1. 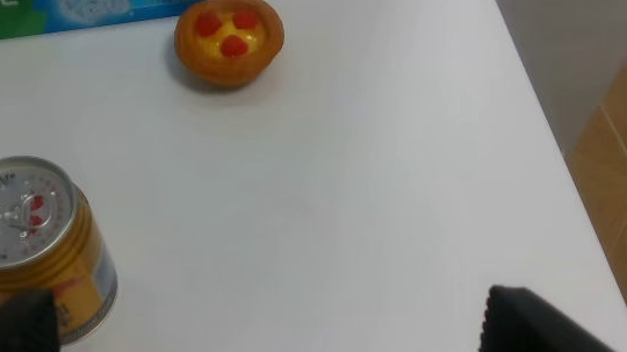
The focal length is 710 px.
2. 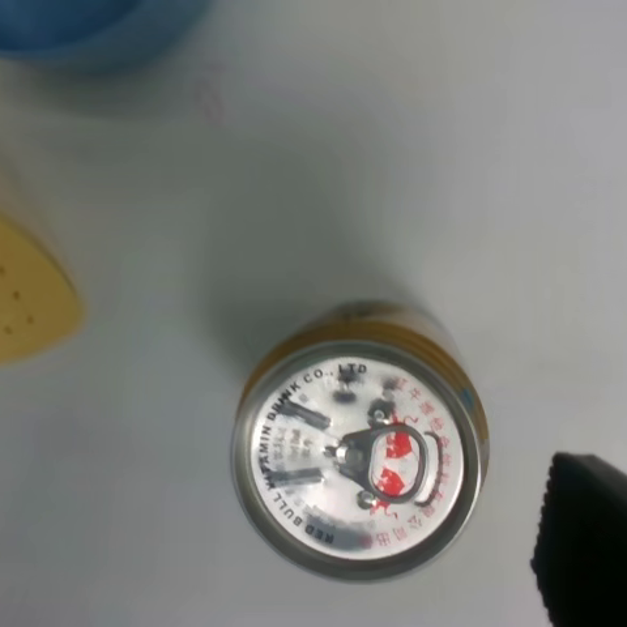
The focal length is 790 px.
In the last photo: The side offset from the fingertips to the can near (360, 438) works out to 1.0 inches right.
